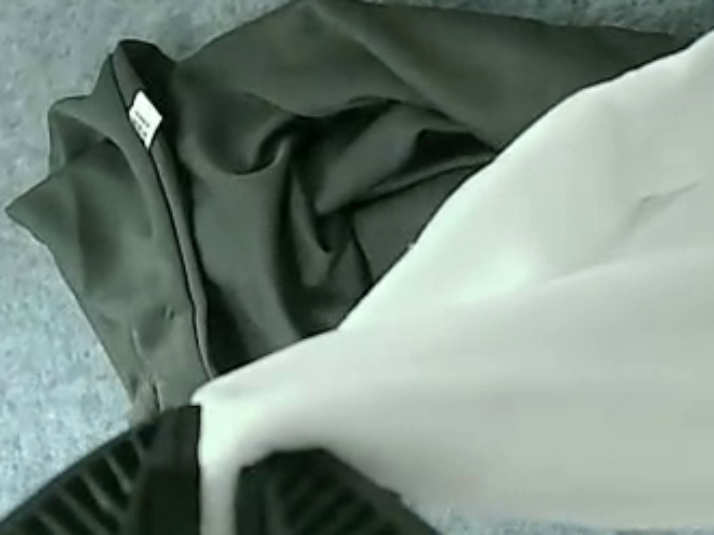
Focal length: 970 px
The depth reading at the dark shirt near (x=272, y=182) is thirty-one centimetres.
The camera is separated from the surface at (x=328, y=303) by thirty-one centimetres.
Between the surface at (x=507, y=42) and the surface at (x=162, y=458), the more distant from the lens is the surface at (x=507, y=42).
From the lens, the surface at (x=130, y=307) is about thirty-four centimetres away.
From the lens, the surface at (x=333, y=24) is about thirty-one centimetres away.
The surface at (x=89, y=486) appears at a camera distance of eleven centimetres.
